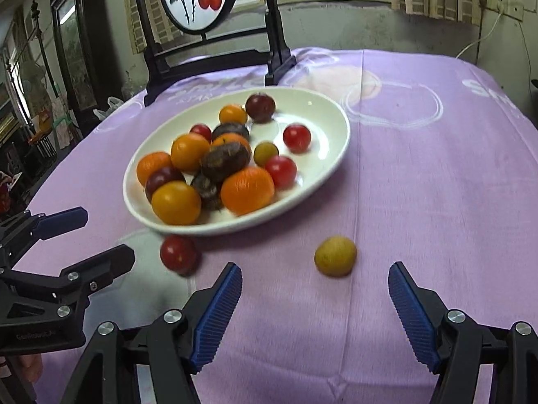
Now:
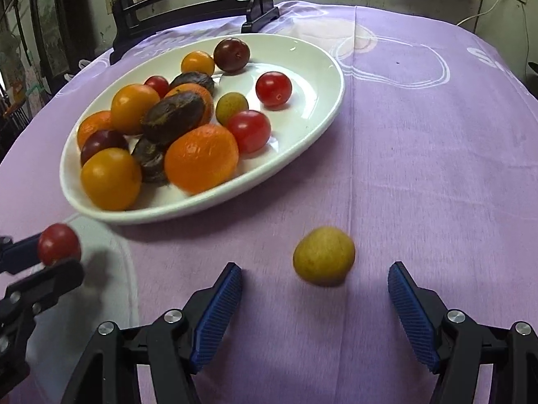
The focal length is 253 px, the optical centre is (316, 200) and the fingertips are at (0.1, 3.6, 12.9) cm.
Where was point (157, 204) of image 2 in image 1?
[213, 222]
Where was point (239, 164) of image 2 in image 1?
[275, 195]
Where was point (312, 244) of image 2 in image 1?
[327, 247]
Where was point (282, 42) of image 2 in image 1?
[301, 96]
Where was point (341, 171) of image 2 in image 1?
[349, 198]
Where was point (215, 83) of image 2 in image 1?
[249, 131]
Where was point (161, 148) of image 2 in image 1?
[216, 183]
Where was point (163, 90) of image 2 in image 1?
[209, 137]
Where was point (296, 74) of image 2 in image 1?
[313, 123]
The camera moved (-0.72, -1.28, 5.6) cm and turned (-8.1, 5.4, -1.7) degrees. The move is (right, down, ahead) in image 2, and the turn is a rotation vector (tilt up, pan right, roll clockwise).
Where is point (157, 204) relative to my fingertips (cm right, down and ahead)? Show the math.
In image 1: (213, 222)
Lens distortion: too large to triangulate
Depth by eye ≈ 13.5 cm
Right of the camera ≈ -9.9 cm
Down from the camera ≈ 0.2 cm
Offset = (right, down, depth) - fingertips = (-9.9, 0.2, 13.5) - (0.1, 3.6, 12.9) = (-10.0, -3.4, 0.6) cm
Is that point where the fingertips would close? no
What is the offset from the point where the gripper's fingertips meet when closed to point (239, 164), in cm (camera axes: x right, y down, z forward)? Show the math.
In image 1: (275, 195)
Lens distortion: too large to triangulate
Depth by eye ≈ 15.3 cm
Right of the camera ≈ -4.8 cm
Down from the camera ≈ -2.3 cm
Offset = (right, down, depth) - fingertips = (-4.8, -2.3, 15.3) - (0.1, 3.6, 12.9) = (-4.9, -5.9, 2.4) cm
Is that point where the fingertips would close? no
